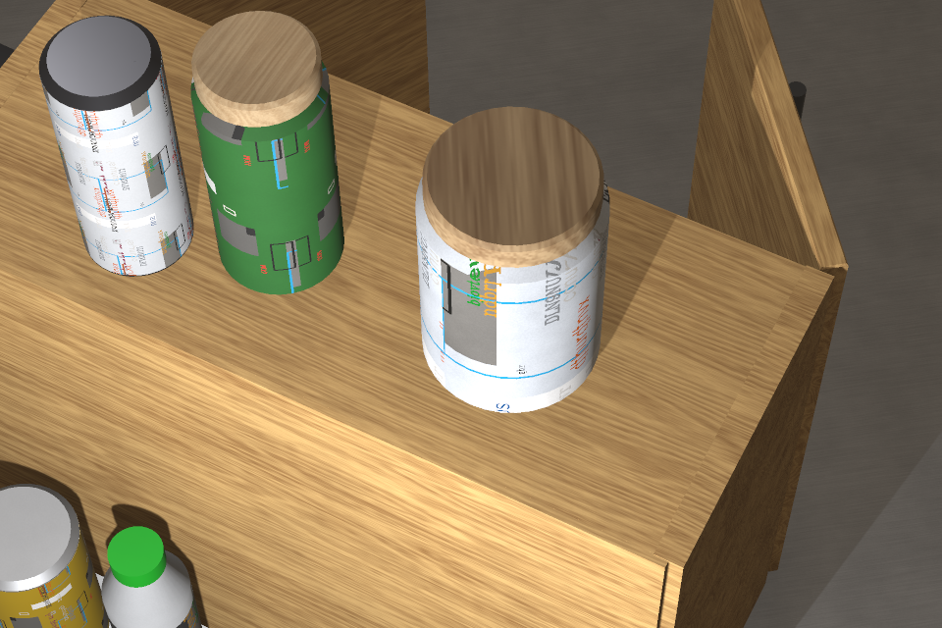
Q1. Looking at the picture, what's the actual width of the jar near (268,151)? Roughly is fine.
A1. approx. 6 cm

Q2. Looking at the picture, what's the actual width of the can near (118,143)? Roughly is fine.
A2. approx. 5 cm

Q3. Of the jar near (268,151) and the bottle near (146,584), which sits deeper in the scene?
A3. the bottle

